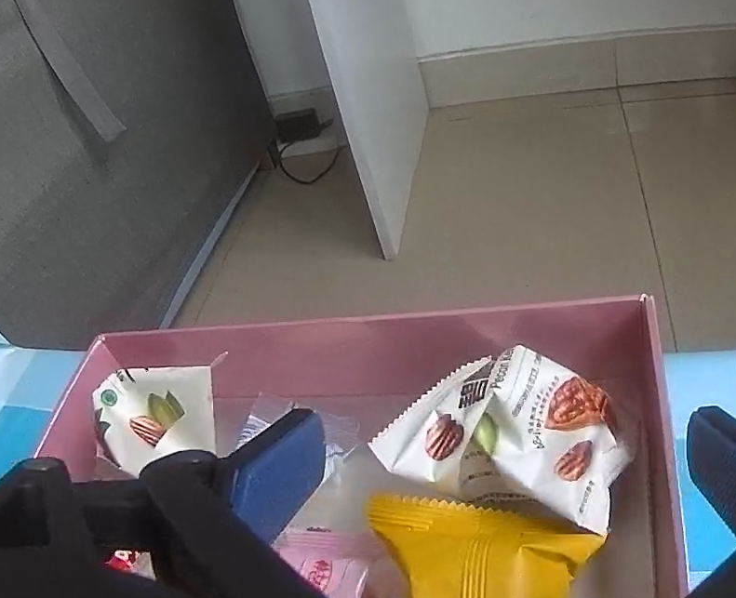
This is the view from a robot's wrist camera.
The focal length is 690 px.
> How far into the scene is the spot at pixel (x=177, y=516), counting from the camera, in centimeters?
8.1
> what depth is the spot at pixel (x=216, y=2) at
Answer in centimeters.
94.8
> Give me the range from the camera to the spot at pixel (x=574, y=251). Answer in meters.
0.812
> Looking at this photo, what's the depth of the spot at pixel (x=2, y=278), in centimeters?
57.3
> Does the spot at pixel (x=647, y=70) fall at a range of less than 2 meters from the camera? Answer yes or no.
Yes.
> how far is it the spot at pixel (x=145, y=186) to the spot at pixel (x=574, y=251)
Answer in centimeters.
52.4
